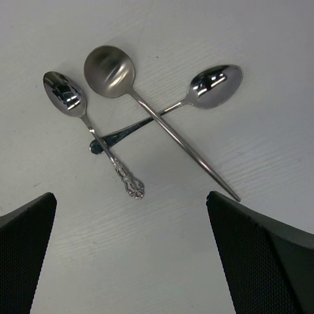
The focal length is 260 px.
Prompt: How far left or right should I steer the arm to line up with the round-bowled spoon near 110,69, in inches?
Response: Left: 0.9 in

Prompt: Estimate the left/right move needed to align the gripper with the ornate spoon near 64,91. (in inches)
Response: Left: 2.7 in

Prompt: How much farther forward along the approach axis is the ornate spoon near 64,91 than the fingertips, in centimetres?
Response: 13.8 cm

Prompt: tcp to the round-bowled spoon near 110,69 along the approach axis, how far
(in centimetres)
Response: 14.5 cm

